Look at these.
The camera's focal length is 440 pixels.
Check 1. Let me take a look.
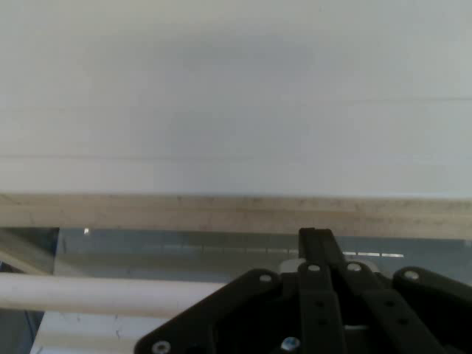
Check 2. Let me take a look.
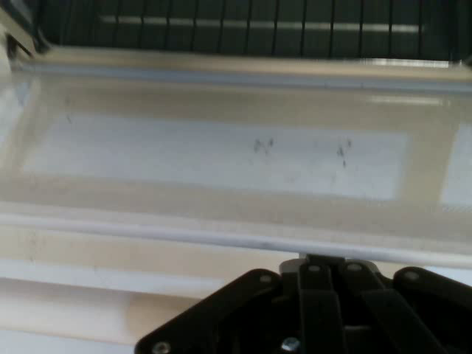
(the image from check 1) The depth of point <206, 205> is 231mm.
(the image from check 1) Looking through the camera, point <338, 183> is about 217mm away.
